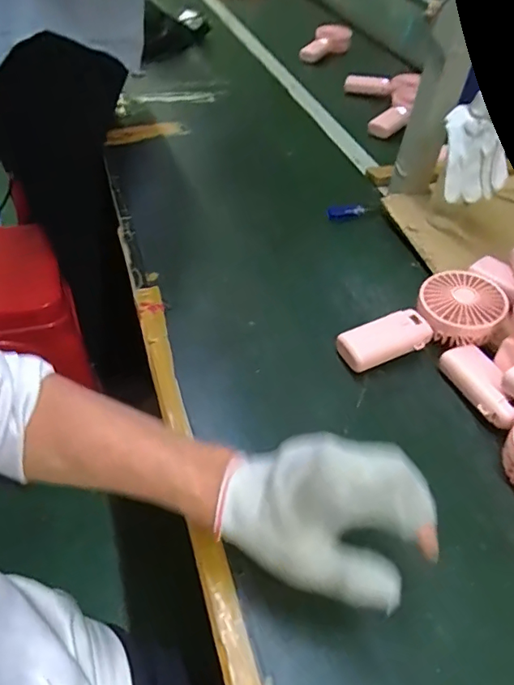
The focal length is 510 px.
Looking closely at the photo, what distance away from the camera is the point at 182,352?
0.528 metres

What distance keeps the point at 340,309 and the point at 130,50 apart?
0.537 metres

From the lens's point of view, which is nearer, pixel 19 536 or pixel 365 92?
pixel 19 536

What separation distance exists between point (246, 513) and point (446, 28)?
566 mm

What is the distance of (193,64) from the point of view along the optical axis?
42.16 inches

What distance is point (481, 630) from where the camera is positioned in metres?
0.352

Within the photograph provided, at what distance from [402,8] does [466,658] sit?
1.831 metres

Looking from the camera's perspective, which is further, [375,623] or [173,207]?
[173,207]

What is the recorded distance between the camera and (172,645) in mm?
491

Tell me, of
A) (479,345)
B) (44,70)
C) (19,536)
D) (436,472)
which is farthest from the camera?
(19,536)

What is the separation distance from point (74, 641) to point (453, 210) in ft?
2.030

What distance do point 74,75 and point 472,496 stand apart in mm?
769

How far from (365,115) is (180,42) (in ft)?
1.341

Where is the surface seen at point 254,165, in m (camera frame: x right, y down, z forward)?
(-0.004, -0.278, 0.792)

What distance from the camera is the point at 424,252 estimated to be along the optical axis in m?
0.636

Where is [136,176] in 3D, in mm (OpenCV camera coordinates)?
(-170, -234, 712)

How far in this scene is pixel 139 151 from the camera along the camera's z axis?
0.765m

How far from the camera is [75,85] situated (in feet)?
2.592

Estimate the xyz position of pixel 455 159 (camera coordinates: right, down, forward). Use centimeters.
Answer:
(22.2, -20.5, 56.5)

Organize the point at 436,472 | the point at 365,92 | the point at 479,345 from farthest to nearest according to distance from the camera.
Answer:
the point at 365,92 → the point at 479,345 → the point at 436,472

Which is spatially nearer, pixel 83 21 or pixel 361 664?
pixel 361 664

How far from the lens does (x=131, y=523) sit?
0.686m

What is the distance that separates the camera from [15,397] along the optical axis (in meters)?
0.334
